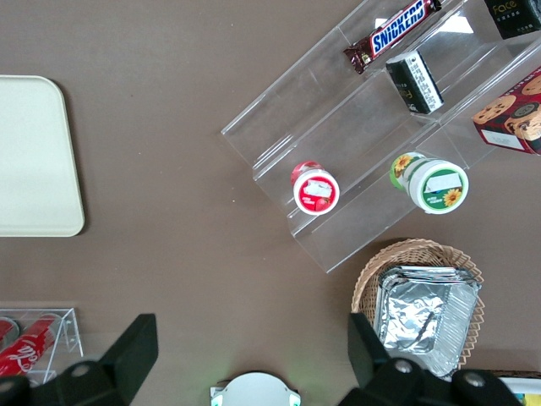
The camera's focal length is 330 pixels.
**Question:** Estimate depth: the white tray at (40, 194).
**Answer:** 21.9 inches

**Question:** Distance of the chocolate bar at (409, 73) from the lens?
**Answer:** 15.0 inches

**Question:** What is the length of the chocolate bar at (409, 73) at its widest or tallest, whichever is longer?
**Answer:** 3.0 inches

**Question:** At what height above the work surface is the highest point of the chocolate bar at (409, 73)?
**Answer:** 5.6 inches

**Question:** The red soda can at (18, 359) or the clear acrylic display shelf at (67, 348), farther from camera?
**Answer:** The clear acrylic display shelf

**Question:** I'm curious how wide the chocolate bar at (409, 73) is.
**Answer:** 1.7 inches

